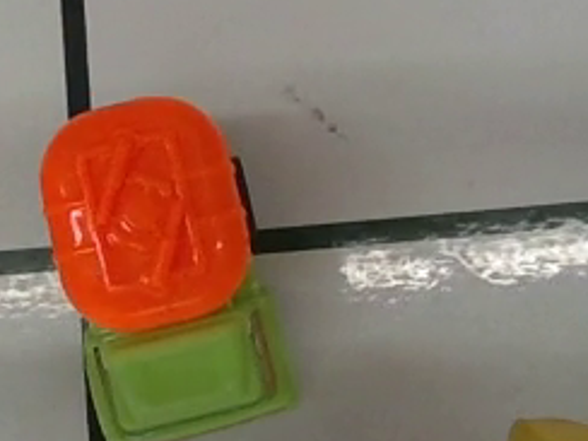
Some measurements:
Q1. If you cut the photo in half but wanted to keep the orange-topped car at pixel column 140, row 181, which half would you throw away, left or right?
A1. right

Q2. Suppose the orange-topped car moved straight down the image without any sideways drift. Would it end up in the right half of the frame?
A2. no

